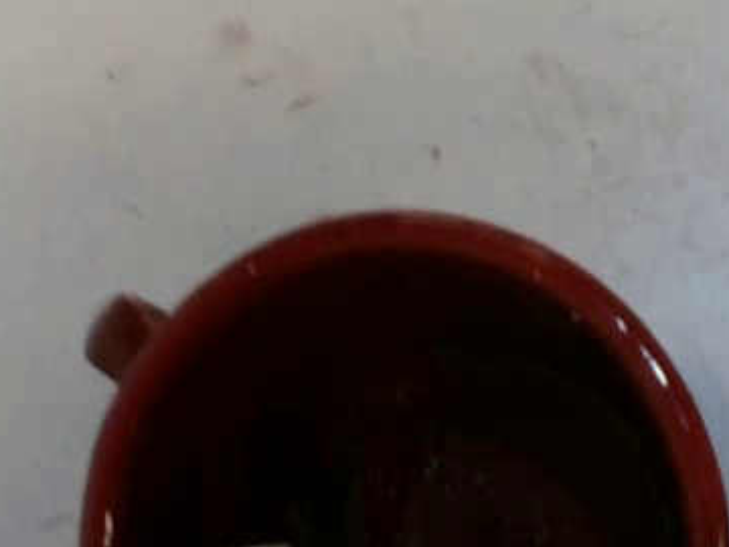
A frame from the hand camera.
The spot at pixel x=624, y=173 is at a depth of eleven inches.
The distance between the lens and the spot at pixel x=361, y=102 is eleven inches.
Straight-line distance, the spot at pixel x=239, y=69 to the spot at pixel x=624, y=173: four inches.
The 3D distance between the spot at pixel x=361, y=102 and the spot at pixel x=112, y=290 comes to three inches.
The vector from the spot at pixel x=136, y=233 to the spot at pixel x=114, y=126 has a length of one inch.
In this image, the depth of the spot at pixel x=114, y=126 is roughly twelve inches.
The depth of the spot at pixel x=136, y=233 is twelve inches.
